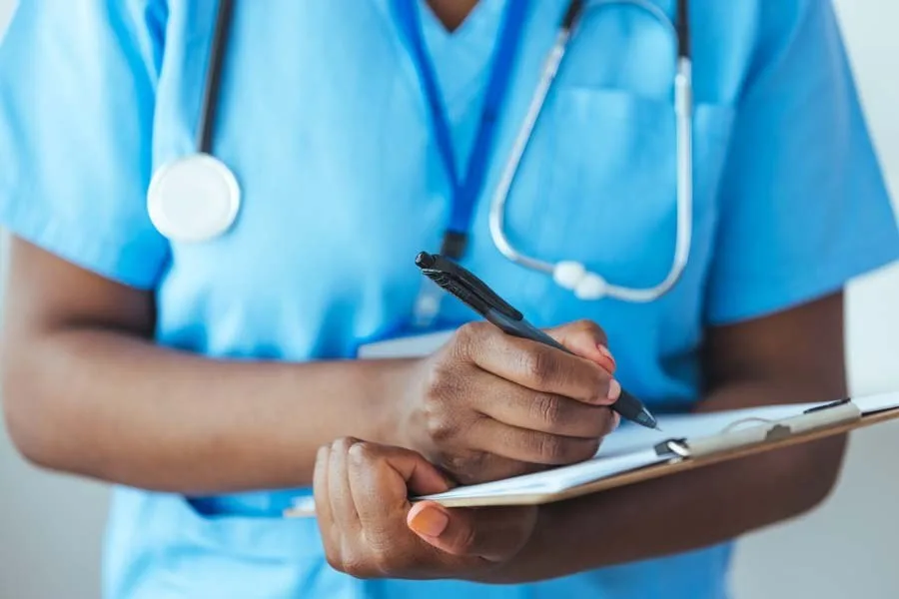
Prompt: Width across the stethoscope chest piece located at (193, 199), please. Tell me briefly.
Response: About 0.047 meters, judging by the image.

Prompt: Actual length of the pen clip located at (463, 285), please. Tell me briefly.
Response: It's 0.052 meters long.

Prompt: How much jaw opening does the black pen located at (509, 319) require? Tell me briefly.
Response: I'd estimate 0.011 meters.

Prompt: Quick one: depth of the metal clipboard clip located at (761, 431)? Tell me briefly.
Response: Looks like 0.689 meters.

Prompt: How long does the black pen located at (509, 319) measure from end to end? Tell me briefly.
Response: About 0.129 meters.

